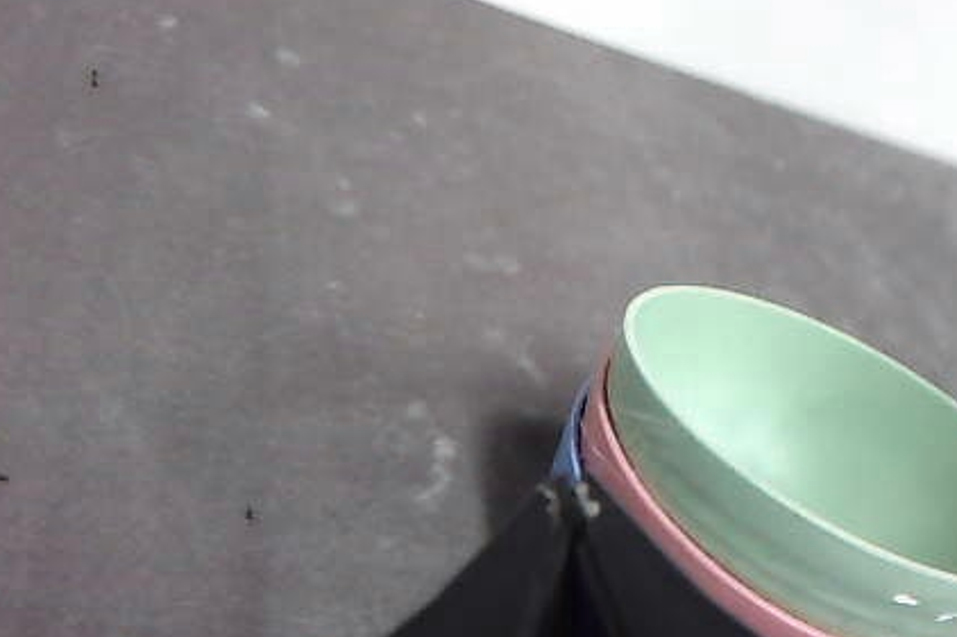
1. Is the green bowl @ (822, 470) on the gripper's right or left side?
right
2. How far does the hand need to go straight ahead to be even with the green bowl? [mm] Leave out the unit.
235
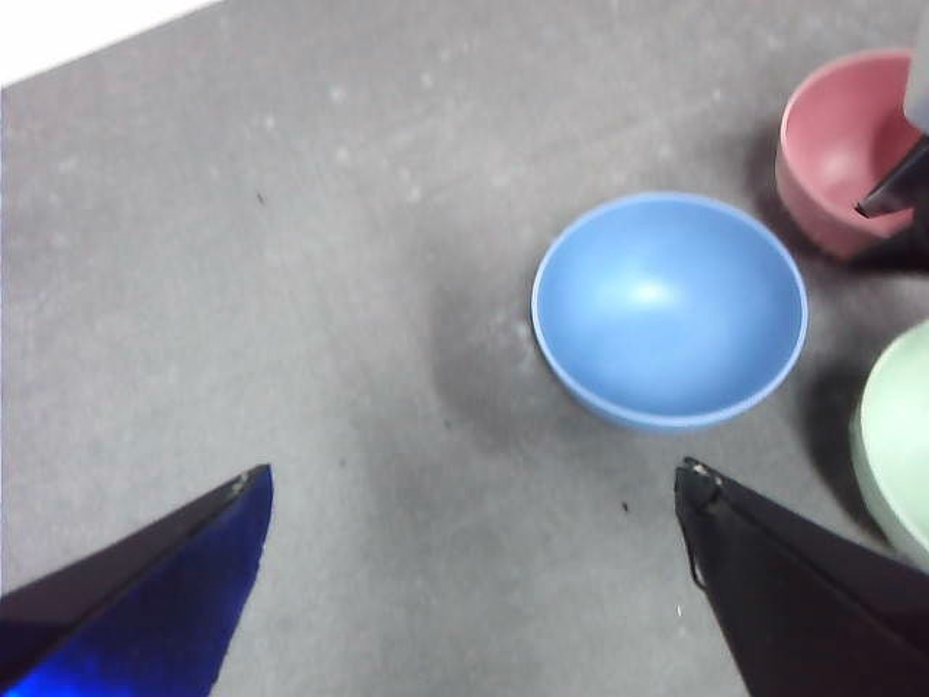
3. Is the green bowl @ (891, 417) on the gripper's right or left side?
right
4. How far does the hand need to go straight ahead to be even with the blue bowl @ (669, 298)? [mm] Leave out the unit.
311
